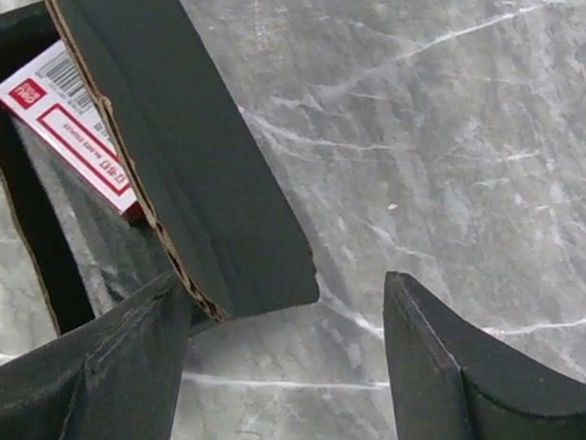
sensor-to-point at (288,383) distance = 23 centimeters
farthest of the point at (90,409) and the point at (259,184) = The point at (259,184)
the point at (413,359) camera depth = 10 centimeters
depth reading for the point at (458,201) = 26 centimeters
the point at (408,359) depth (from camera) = 11 centimeters
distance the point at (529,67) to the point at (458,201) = 8 centimeters
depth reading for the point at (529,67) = 29 centimeters
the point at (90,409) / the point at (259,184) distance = 15 centimeters
